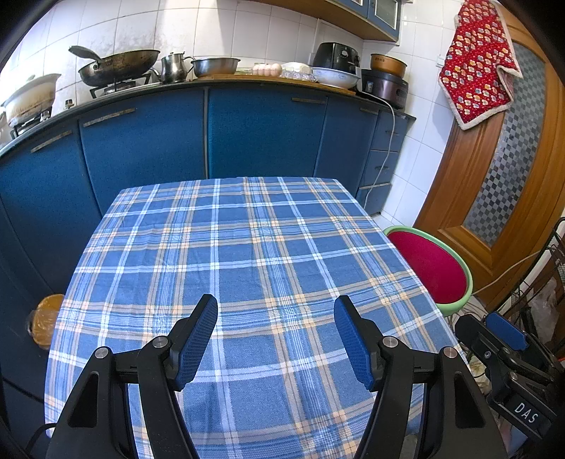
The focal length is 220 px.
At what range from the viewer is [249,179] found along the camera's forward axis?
0.50 m

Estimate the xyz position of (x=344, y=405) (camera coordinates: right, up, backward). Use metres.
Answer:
(0.067, -0.164, -0.166)

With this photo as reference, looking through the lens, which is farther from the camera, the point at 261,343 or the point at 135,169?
the point at 135,169

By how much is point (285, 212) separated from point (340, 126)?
2.147ft

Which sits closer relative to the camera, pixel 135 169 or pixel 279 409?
pixel 279 409

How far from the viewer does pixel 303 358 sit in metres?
0.21

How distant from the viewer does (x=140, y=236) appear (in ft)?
1.05

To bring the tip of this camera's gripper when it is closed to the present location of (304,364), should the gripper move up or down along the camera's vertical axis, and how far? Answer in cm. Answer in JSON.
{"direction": "down", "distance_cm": 9.3}

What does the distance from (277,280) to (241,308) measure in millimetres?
62

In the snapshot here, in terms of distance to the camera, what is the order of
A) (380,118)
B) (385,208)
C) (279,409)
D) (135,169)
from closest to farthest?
(279,409), (135,169), (380,118), (385,208)

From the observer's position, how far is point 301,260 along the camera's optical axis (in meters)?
0.32

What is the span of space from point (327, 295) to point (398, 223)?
1418 mm

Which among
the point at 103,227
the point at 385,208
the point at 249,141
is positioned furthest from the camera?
the point at 385,208

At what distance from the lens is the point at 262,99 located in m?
0.58

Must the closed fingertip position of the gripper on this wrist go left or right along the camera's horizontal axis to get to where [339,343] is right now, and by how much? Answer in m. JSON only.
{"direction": "right", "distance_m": 0.070}

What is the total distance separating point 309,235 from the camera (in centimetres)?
36.3

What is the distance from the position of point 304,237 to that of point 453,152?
1.17 meters

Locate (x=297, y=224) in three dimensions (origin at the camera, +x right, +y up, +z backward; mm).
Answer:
(35, 31, -384)

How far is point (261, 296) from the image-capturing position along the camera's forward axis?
26.4cm

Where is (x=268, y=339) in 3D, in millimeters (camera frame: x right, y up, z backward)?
(-10, -106, -221)

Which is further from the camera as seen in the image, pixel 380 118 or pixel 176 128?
pixel 380 118

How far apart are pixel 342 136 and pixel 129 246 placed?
0.91 meters

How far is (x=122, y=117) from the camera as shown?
1.298 ft

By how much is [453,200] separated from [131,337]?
4.778 feet

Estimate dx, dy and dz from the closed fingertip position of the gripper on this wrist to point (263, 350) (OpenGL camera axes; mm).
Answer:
(-15, -81, -80)

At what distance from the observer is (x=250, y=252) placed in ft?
1.05

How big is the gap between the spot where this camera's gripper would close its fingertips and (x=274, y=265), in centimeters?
17.5
